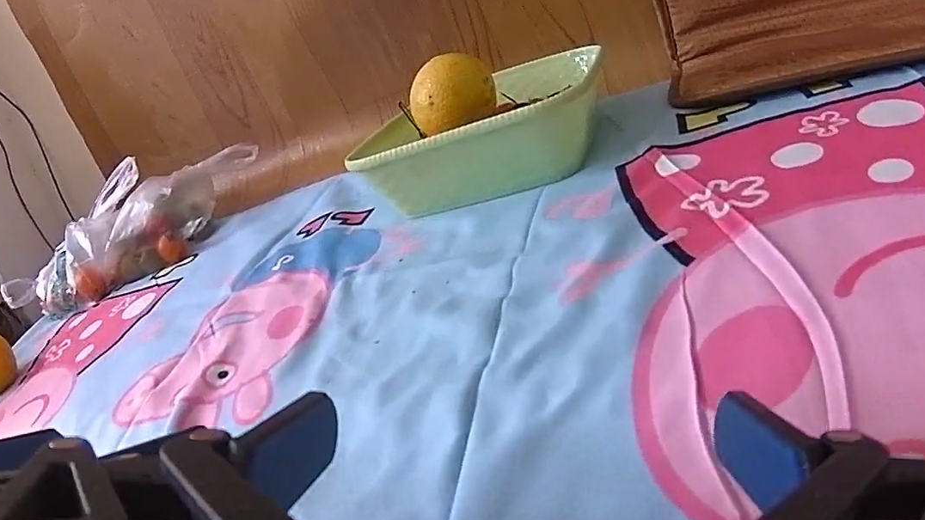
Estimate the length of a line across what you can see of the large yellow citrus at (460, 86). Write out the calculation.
Real size ≈ 6.2 cm
Edge pixels: (409, 103), (492, 77)
Size in the image = √((492 - 409)² + (103 - 77)²) = 87 px
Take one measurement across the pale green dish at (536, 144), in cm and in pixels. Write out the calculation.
Real size ≈ 15.5 cm
Edge pixels: (364, 176), (594, 105)
Size in the image = √((594 - 364)² + (176 - 105)²) = 241 px
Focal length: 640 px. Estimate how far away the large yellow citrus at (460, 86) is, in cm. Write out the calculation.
Depth = focal length · real size / size in the image = 640 · 6.2 / 87 = 45.6 cm
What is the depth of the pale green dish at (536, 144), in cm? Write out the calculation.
Depth = focal length · real size / size in the image = 640 · 15.5 / 241 = 41.2 cm
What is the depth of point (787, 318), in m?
0.215
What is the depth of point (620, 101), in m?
0.509
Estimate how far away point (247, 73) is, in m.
0.642
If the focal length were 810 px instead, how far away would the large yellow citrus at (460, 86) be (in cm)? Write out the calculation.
Depth = focal length · real size / size in the image = 810 · 6.2 / 87 = 57.7 cm
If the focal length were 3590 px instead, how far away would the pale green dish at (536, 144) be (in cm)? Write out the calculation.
Depth = focal length · real size / size in the image = 3590 · 15.5 / 241 = 230.9 cm
